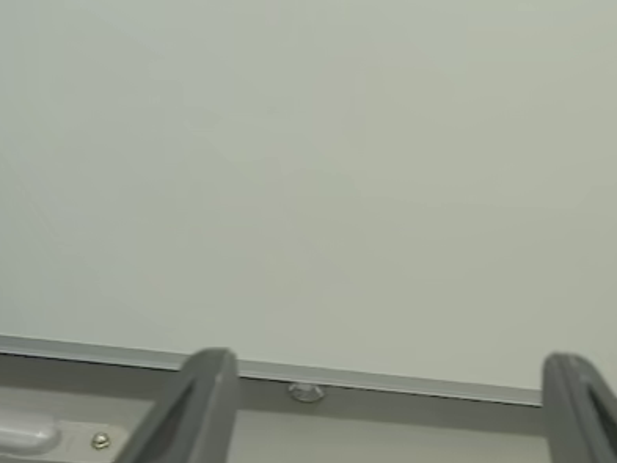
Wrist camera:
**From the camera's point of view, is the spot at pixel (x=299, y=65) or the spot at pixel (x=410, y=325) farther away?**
The spot at pixel (x=410, y=325).

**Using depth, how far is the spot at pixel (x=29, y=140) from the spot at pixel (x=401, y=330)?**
0.339 meters.

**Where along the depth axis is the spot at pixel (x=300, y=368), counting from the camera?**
0.709 meters.

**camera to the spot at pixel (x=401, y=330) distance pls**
0.687 meters.

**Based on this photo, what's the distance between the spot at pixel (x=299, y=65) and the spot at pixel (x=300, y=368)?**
0.278 meters.

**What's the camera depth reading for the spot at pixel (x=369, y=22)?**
0.563 meters.

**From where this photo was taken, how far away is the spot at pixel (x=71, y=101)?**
0.590 meters.

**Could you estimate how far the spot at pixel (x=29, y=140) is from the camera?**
0.603 meters.

